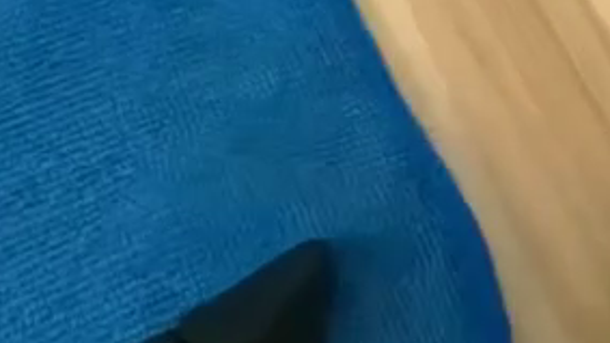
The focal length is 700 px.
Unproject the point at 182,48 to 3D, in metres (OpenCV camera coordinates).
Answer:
(-0.021, -0.022, 0.129)

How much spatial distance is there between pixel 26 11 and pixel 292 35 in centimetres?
4.9

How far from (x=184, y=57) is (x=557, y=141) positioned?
6.7cm

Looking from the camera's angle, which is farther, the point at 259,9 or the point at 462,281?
the point at 259,9

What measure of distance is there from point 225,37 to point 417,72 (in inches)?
1.38

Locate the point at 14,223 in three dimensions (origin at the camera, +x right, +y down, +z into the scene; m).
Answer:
(-0.046, 0.008, 0.122)

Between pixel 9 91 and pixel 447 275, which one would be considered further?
pixel 9 91

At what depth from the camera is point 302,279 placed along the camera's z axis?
92 mm

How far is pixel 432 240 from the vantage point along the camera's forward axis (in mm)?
112

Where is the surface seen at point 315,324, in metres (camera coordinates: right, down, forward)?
(0.002, 0.020, 0.093)

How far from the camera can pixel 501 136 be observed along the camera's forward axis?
11.7 cm

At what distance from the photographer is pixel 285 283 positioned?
9.0cm

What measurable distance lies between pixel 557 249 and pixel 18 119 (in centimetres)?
9.4

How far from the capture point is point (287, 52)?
4.97 inches

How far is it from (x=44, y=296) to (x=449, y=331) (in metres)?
0.063

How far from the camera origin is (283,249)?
0.115 meters

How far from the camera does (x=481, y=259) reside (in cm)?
11.0

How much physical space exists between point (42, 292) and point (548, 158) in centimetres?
8.5

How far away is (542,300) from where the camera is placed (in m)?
0.108

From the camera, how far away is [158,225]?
0.389 ft
